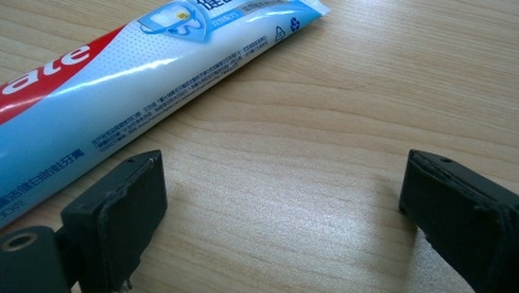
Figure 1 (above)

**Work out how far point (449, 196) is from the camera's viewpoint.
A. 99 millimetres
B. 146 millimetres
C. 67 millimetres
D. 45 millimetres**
C

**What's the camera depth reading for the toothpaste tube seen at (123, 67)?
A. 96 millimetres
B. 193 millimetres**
A

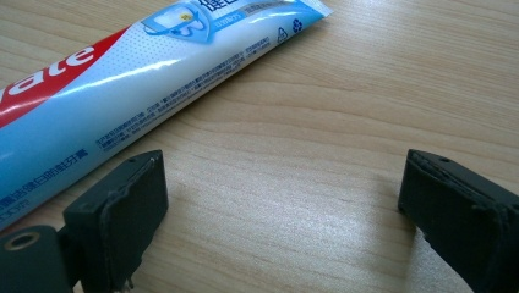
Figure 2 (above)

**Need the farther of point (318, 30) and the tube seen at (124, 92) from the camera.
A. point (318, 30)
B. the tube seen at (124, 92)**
A

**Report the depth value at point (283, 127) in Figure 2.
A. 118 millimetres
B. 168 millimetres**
A

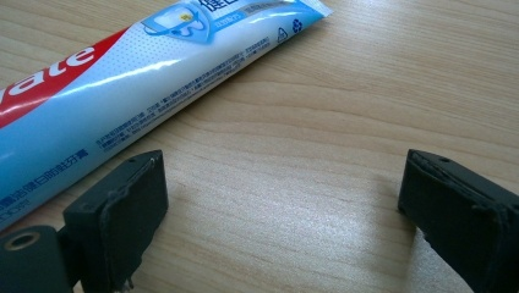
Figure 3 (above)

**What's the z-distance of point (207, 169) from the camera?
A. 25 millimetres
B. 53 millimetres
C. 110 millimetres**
C

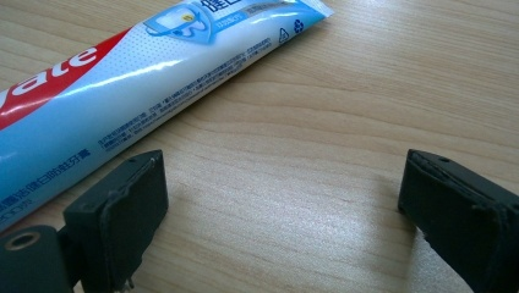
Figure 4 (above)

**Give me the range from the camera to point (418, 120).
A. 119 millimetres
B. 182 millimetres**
A

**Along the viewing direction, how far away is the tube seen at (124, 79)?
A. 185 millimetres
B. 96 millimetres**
B

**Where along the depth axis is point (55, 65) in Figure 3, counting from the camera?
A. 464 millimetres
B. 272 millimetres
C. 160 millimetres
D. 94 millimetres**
D

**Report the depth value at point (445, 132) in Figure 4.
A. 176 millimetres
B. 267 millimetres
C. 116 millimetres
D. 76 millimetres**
C

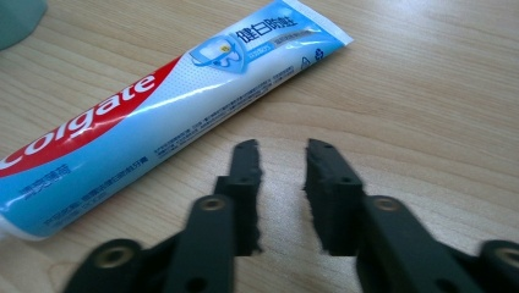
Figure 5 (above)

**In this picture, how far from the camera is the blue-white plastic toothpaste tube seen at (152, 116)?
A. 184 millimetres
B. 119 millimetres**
B

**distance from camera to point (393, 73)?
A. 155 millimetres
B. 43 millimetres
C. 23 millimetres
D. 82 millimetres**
A

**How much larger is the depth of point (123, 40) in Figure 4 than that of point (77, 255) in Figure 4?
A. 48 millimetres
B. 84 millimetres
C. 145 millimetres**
A

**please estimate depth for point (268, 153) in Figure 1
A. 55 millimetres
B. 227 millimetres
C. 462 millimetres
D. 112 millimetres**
D

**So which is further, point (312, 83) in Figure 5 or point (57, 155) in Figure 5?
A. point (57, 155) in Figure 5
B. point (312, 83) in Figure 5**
B

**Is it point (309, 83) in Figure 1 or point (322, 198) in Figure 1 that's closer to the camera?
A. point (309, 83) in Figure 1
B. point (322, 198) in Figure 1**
B

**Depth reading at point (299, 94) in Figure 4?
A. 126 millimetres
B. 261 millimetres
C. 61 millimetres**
A

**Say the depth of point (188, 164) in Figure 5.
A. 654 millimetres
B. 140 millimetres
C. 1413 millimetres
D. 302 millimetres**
B

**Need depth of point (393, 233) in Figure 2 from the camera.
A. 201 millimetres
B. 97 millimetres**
B

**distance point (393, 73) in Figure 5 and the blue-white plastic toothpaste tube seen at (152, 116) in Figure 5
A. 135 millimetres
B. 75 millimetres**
A

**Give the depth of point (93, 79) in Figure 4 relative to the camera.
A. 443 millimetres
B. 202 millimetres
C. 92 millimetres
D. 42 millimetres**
C

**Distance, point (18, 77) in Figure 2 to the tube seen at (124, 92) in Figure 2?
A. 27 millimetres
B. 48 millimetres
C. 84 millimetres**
C

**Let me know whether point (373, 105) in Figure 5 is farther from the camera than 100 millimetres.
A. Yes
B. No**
A

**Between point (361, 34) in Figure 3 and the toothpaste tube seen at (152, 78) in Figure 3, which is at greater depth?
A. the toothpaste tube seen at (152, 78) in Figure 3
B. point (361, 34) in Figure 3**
B

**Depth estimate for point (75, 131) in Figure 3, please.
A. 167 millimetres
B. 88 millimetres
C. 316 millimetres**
B

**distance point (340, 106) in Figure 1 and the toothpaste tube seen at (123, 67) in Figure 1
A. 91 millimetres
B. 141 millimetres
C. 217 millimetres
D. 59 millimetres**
A

